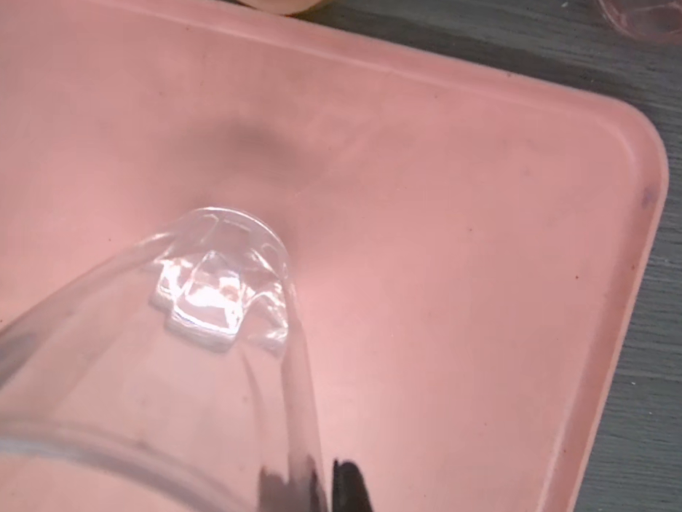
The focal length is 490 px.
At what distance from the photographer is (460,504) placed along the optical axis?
257 millimetres

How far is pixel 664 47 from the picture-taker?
212mm

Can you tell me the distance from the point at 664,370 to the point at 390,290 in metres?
0.142

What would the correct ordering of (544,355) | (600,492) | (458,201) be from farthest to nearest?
(600,492), (544,355), (458,201)

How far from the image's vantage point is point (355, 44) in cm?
19.7

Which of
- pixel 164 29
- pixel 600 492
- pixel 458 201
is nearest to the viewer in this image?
pixel 164 29

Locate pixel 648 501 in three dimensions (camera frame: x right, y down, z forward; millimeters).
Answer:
(157, 116, 266)

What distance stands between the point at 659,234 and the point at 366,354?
147mm

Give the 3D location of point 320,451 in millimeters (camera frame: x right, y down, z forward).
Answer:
(-11, 86, 242)

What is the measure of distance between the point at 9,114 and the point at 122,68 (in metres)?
0.052

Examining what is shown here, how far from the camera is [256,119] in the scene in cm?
20.6

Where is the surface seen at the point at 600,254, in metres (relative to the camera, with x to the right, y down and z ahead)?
(0.120, -0.002, 0.230)

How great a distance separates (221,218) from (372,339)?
0.286 ft

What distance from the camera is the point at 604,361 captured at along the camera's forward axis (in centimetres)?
23.6

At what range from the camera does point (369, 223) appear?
0.221 m

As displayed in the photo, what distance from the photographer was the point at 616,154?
219 millimetres

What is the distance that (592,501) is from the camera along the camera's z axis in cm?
26.4

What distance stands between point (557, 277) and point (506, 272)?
2.4cm

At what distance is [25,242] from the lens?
0.701ft

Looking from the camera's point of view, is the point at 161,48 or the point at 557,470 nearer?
the point at 161,48

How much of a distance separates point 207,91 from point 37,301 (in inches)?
4.61

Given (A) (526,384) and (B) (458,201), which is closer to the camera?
(B) (458,201)

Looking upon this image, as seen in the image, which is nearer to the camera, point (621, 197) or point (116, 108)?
point (116, 108)
